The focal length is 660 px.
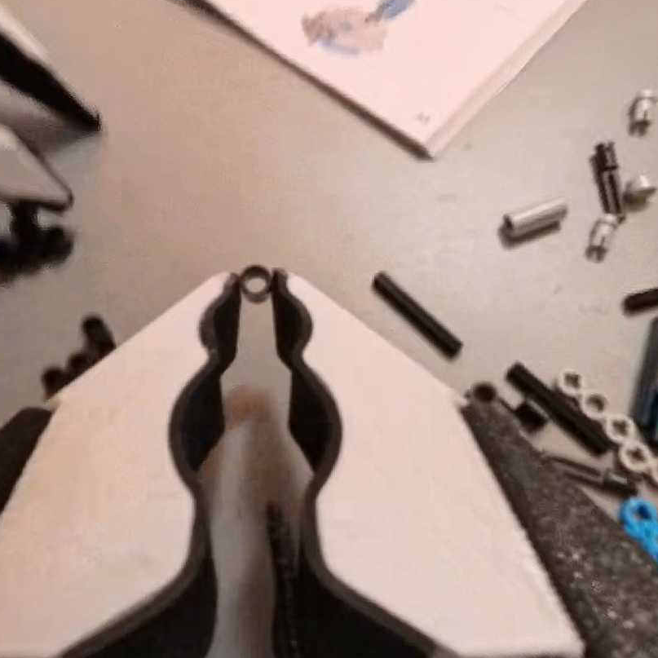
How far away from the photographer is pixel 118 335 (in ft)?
0.61

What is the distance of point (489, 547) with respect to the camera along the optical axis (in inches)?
2.98

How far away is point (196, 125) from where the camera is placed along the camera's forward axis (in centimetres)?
21.0

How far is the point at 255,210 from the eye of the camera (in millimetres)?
200

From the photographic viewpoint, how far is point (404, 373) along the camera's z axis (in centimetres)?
10.3

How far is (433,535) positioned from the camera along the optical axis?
7.6cm

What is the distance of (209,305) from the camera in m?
0.12

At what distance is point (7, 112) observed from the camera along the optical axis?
212mm
